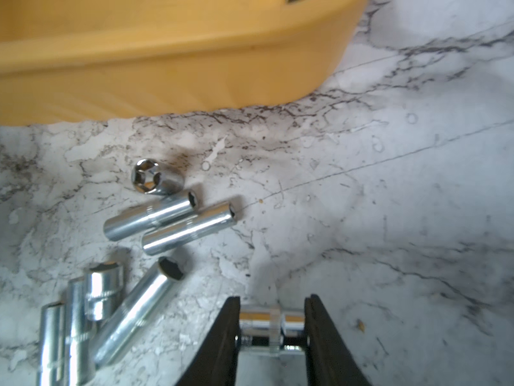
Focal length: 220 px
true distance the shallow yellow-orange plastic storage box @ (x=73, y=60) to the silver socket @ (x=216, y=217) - 72 millimetres
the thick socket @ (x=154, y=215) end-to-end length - 52 millimetres
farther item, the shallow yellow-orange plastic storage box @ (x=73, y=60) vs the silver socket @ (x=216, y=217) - the silver socket
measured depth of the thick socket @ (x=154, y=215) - 110 millimetres
